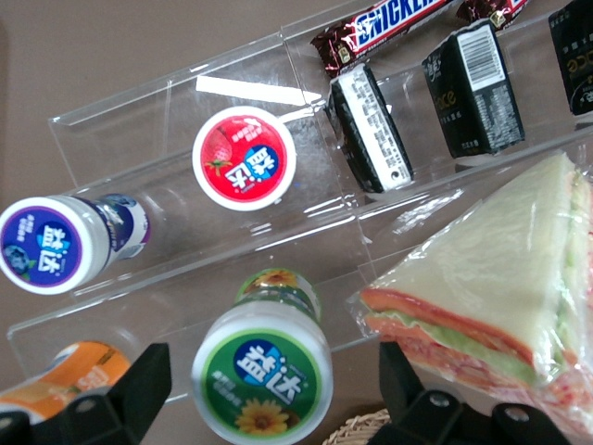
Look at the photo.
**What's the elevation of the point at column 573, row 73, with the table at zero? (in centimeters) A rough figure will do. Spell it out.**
ten centimetres

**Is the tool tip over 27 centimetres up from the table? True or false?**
false

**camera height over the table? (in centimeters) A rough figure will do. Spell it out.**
thirty-six centimetres

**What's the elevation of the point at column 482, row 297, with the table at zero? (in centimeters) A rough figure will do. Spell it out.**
twenty-two centimetres

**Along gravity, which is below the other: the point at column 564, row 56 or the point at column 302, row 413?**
the point at column 564, row 56

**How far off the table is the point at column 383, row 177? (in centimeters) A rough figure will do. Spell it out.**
fourteen centimetres

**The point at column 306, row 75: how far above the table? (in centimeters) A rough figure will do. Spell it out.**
zero centimetres

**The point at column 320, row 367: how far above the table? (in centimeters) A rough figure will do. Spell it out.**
twenty-three centimetres

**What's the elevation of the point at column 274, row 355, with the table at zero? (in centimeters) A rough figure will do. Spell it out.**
twenty-three centimetres

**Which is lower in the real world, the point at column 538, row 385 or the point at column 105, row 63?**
the point at column 105, row 63

